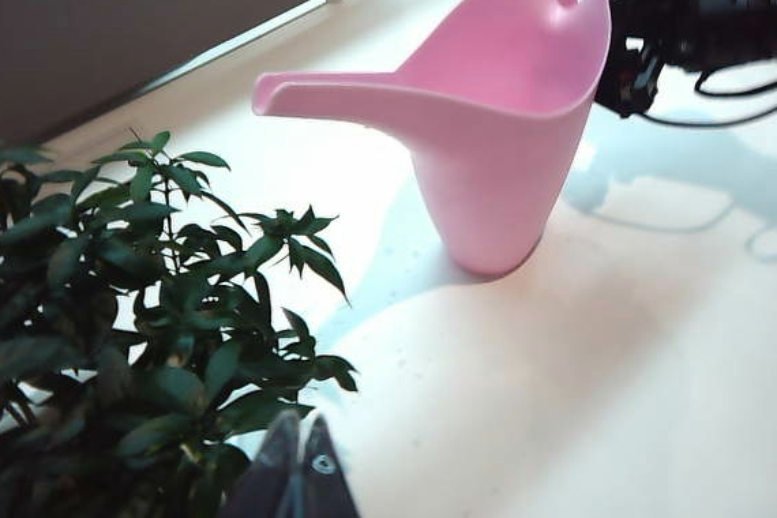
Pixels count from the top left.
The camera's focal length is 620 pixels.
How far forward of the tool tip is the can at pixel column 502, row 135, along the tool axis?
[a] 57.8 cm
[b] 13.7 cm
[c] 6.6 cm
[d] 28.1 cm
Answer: d
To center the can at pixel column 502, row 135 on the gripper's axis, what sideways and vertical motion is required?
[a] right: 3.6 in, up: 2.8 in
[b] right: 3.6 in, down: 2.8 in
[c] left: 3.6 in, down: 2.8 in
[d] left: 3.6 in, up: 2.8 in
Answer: b
